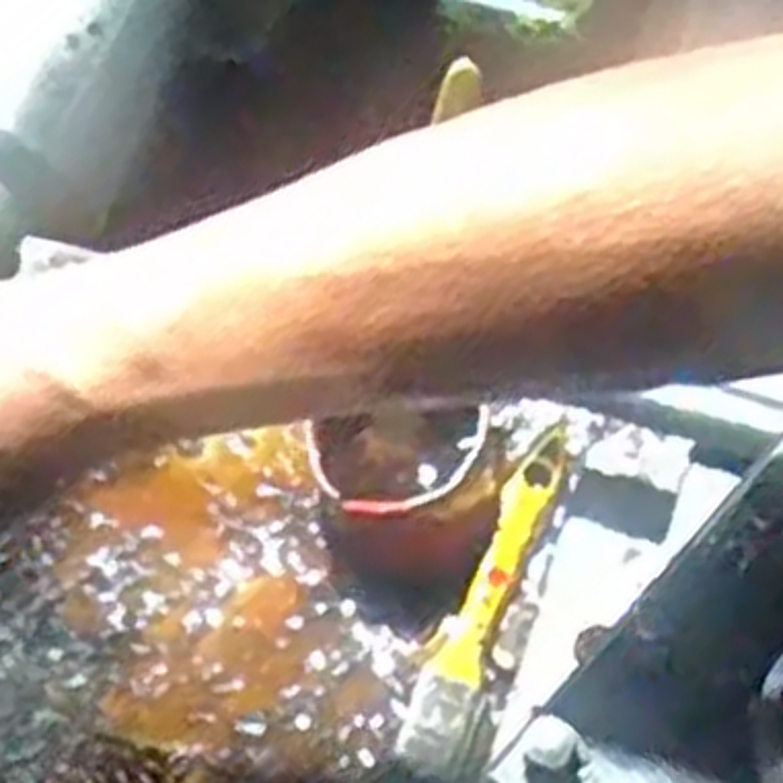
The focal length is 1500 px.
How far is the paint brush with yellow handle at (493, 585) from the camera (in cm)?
53.4
